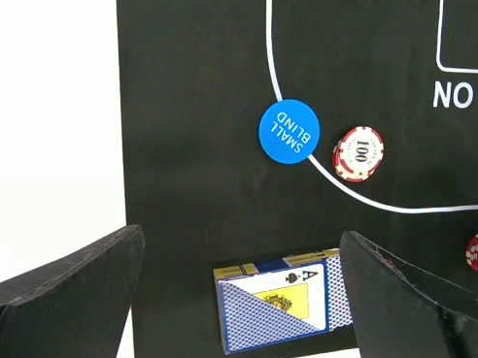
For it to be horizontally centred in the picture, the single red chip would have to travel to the left.
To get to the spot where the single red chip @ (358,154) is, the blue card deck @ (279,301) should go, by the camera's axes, 7 centimeters right, 12 centimeters up and 1 centimeter forward.
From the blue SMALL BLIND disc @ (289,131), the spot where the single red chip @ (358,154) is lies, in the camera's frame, 6 centimeters right, 2 centimeters down and 1 centimeter forward.
